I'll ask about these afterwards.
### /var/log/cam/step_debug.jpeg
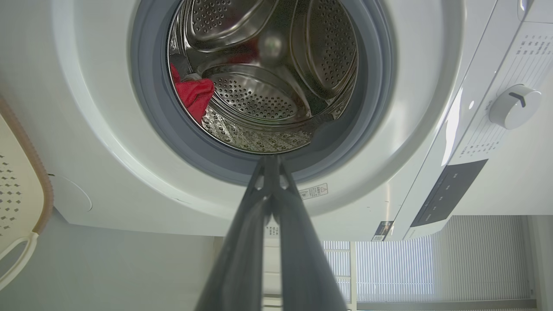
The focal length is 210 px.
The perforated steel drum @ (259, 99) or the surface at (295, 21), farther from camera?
I think the perforated steel drum @ (259, 99).
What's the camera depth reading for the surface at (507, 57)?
Depth: 23.4 centimeters.
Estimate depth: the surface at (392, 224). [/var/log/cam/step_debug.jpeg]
About 40.4 centimeters from the camera.
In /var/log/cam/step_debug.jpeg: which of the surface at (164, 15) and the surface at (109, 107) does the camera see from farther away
Probably the surface at (109, 107).
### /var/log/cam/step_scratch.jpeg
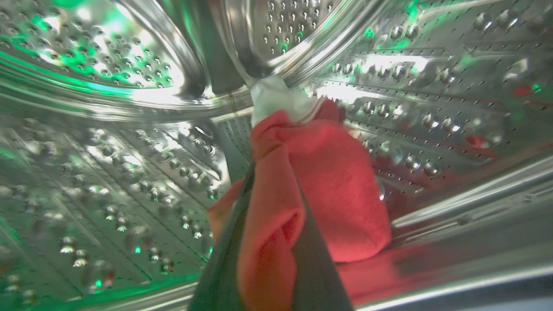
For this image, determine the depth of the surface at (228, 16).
About 27.9 centimeters from the camera.
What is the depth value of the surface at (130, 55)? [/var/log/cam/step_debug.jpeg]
Close to 26.7 centimeters.
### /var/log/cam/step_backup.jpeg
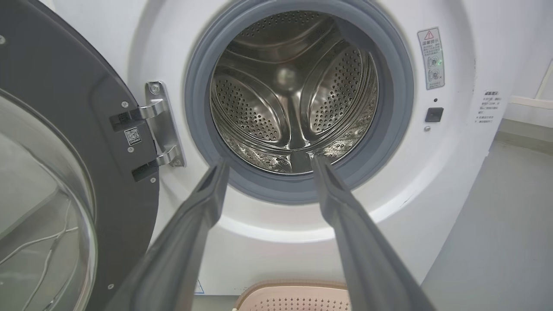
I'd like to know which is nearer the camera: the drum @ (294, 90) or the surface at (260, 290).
Looks like the surface at (260, 290).
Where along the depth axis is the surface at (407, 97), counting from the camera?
That's 30.5 centimeters.
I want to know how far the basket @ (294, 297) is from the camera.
44.5 centimeters or so.
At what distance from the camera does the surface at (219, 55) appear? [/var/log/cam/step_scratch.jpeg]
31.5 centimeters.
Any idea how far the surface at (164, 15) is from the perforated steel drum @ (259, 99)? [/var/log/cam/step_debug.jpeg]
The distance is about 47.6 centimeters.
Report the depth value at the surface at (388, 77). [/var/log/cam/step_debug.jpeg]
Approximately 26.7 centimeters.
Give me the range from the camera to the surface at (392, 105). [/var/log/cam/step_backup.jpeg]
Roughly 31.8 centimeters from the viewpoint.
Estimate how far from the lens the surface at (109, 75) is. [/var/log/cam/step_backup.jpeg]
It's 23.7 centimeters away.
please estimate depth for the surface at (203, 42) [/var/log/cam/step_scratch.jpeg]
Approximately 29.5 centimeters.
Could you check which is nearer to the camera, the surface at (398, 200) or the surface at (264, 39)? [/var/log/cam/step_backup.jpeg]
That would be the surface at (398, 200).
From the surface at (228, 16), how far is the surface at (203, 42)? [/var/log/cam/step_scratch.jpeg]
approx 5.0 centimeters
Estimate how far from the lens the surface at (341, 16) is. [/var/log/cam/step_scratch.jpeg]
About 29.4 centimeters from the camera.
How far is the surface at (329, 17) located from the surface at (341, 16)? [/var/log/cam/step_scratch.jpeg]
Around 1.7 centimeters, point to point.
